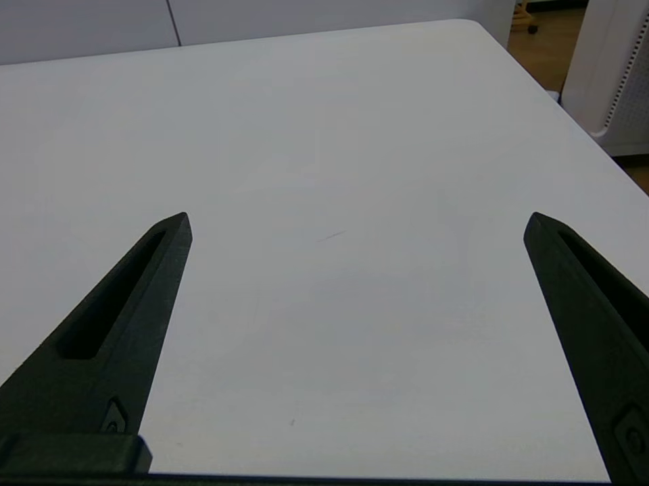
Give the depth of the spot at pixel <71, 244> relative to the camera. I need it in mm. 366 millimetres
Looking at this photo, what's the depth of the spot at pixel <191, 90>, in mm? 537 millimetres
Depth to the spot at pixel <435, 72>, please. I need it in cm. 53.4 centimetres
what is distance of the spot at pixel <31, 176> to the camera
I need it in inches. 16.9 inches
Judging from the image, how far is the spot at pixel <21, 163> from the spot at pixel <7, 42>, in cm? 27.6 centimetres
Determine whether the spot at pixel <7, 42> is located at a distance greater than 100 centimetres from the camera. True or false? False
